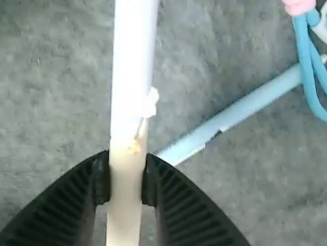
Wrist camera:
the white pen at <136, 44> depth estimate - 10.1 cm.
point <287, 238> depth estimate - 24.9 cm.
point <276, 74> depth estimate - 20.3 cm.
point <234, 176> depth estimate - 22.6 cm.
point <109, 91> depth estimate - 19.8 cm.
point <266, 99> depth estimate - 20.5 cm.
